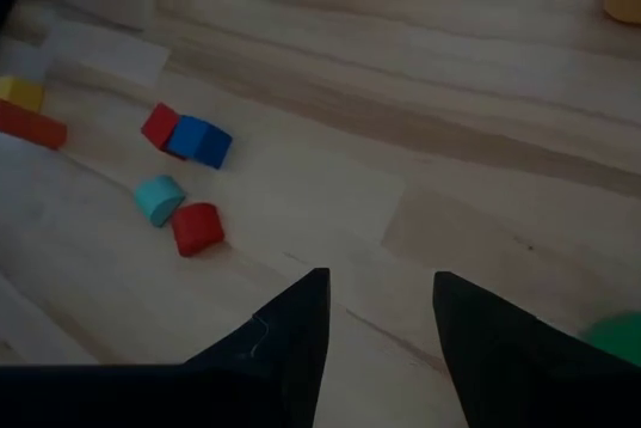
Which way to the green block at [630, 335] from the tool tip, left or right?
right
Which way to the blue cube at [198, 142] from the tool tip, left or right?
left
Which way to the small red block at [161, 123] from the tool tip, left or right?
left
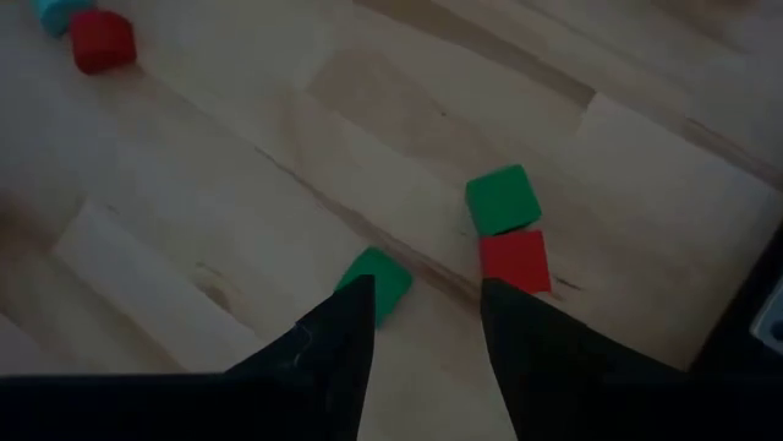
Which way to the green block at [504, 206] from the tool tip, left or right?
right
Which way to the red cube at [102, 30] from the tool tip, left or right?
left
